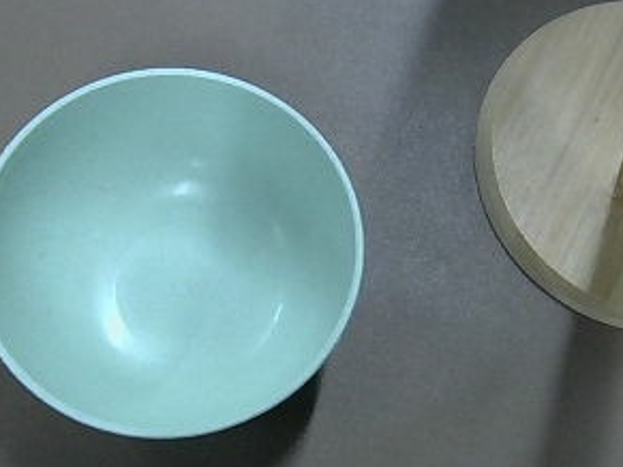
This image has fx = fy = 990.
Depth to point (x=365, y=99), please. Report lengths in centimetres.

43.1 centimetres

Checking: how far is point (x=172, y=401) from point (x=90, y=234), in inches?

2.9 inches

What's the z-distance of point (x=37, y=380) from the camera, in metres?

0.333 metres

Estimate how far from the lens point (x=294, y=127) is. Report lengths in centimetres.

36.6 centimetres

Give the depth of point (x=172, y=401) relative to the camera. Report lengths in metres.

0.364 metres

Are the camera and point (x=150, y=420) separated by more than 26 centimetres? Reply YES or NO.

YES

